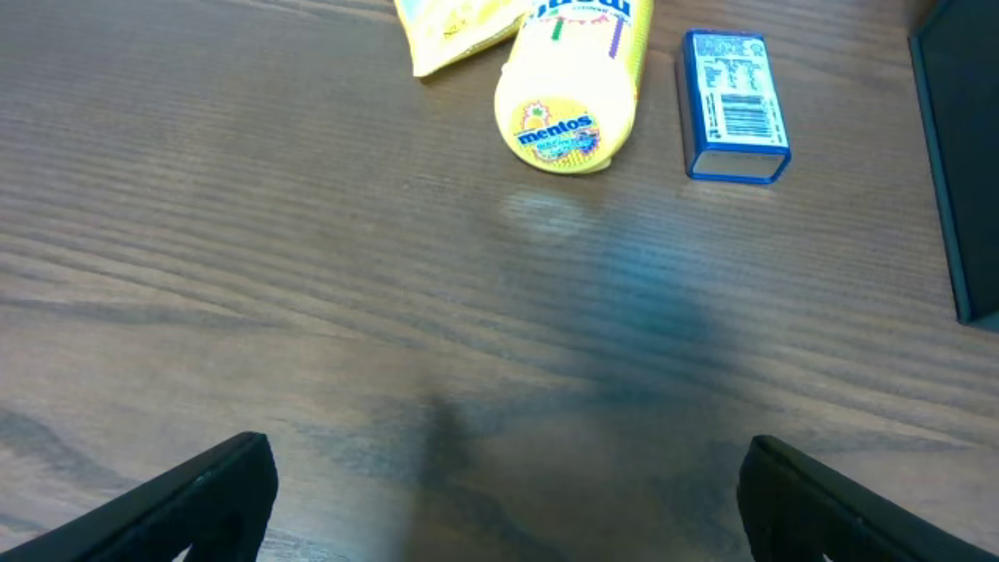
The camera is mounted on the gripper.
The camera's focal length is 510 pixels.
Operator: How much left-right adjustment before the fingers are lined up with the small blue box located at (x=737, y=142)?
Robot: 3.9 inches to the right
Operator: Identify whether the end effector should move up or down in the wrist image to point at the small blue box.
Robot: up
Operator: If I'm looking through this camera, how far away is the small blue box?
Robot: 8.3 inches
